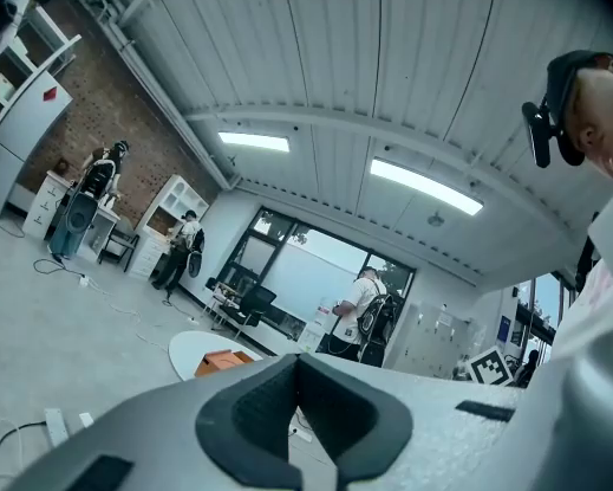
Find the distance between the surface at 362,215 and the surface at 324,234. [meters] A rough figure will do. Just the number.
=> 0.89
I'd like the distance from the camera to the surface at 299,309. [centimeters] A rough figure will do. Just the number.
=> 324
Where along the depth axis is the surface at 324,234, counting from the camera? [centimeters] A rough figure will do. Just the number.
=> 384
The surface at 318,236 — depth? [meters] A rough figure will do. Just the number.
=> 3.84
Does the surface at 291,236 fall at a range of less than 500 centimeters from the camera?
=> yep
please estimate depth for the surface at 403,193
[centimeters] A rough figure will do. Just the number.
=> 238
